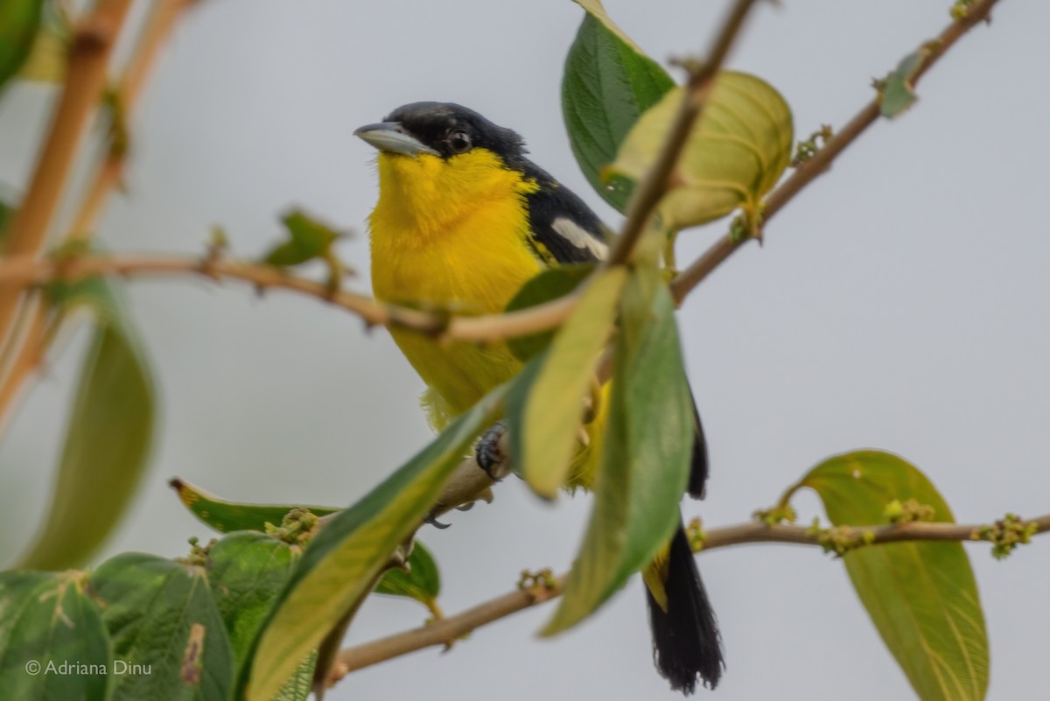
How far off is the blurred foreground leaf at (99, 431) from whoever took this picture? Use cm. The camera is 34.1 cm from the blurred foreground leaf at (99, 431).
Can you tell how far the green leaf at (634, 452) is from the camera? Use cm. 36.2 cm.
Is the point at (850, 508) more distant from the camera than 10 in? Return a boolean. true
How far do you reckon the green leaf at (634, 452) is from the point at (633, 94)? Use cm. It comes to 17.7 cm.
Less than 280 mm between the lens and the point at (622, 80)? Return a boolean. false
